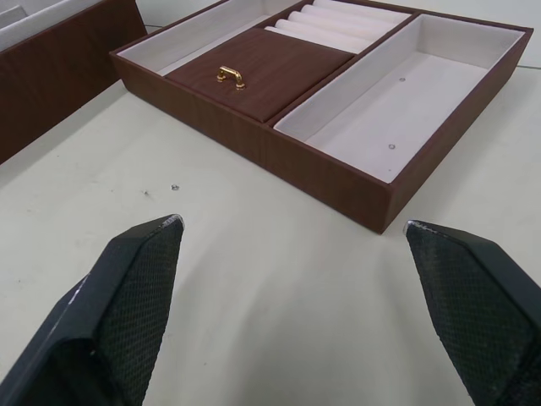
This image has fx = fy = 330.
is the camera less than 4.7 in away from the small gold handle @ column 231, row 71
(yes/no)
no
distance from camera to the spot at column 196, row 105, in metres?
0.181 m
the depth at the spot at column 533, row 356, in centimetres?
5.6 cm
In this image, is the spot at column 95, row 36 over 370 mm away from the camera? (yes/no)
no
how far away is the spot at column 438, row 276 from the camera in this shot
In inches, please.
3.3 in
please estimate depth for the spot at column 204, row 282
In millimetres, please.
132 mm
